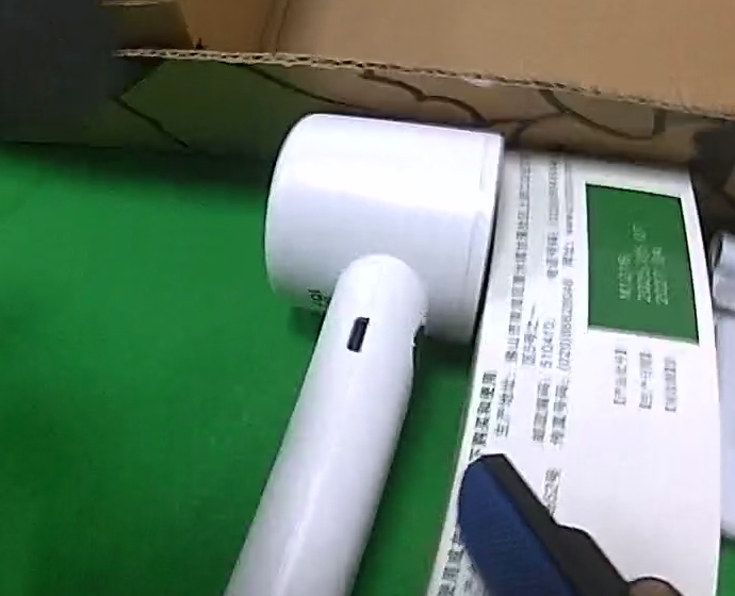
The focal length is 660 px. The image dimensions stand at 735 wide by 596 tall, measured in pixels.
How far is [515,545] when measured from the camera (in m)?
0.105

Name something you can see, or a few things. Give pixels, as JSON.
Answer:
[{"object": "white hair dryer", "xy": [348, 344]}, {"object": "long white labelled box", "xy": [583, 493]}]

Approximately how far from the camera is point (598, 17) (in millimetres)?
257

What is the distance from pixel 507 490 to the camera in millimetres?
112

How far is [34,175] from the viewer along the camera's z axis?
24.8 centimetres

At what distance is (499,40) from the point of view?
253mm
